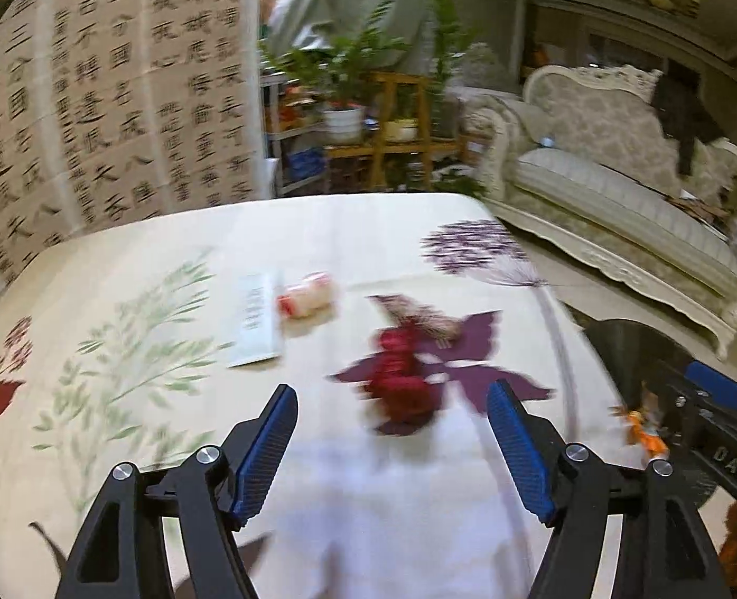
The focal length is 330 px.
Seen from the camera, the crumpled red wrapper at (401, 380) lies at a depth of 0.16 metres.
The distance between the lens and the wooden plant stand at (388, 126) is 1.09 metres.
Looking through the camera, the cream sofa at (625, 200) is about 1.03 metres away.
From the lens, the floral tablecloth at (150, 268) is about 0.29 metres away.
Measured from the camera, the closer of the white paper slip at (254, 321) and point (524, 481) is point (524, 481).
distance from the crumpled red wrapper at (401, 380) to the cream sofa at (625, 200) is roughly 1.48 metres
